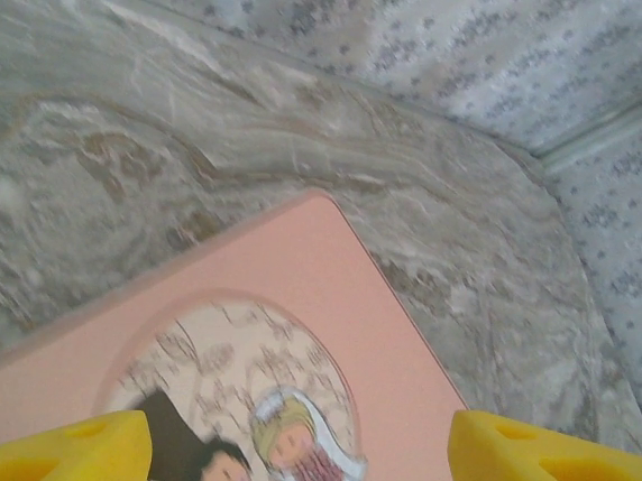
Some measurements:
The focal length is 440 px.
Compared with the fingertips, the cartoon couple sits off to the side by 3 centimeters to the left.
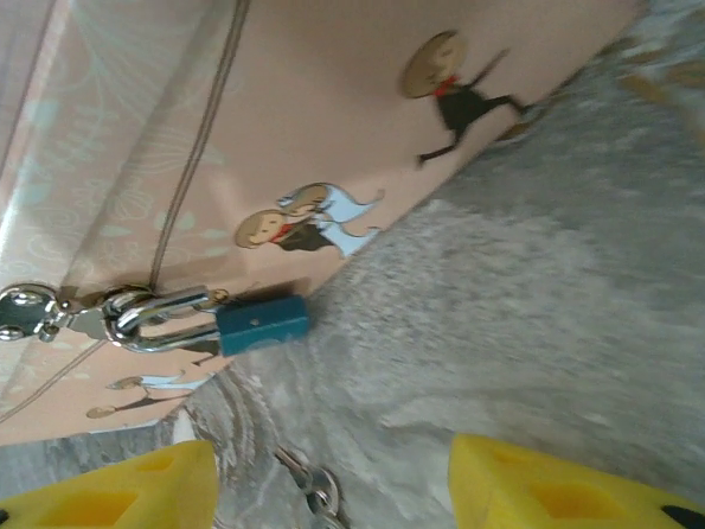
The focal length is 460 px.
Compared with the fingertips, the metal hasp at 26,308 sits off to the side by 6 centimeters to the left.
